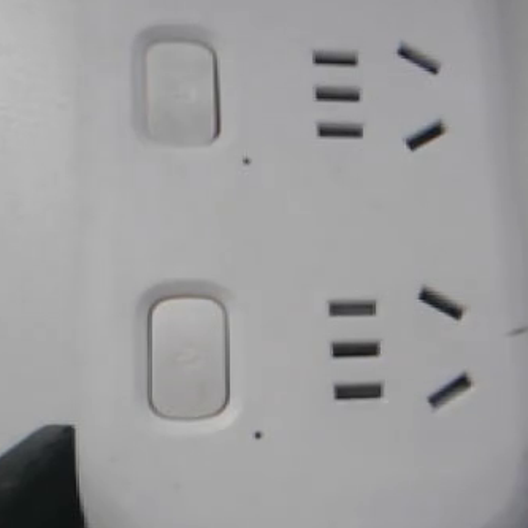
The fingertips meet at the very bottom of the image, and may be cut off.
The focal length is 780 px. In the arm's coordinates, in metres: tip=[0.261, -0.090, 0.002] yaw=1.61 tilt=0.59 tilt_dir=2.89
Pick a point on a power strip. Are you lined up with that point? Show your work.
Power strip: pixel (313, 485)
Where the gripper would land: (320, 513)
Gap right in the picture ≈ -0.003 m
Gap up in the picture ≈ 0.004 m
Picture right, in the arm's axes = (cos(yaw), sin(yaw)) = (cos(1.61), sin(1.61)) = (-0.039, 0.999)
Picture up, in the arm's axes = (-sin(yaw), cos(yaw)) = (-0.999, -0.039)
Move = gap right · picture right + gap up · picture up = -0.003 · (-0.039, 0.999) + 0.004 · (-0.999, -0.039) = (-0.004, -0.003) m
New position = tip + move = (0.261, -0.090) + (-0.004, -0.003) = (0.257, -0.093) m
Length of the move = √((-0.004)² + (-0.003)²) = 0.005 m
Lined up (within 0.02 m)? 0.005 < 0.02, so yes
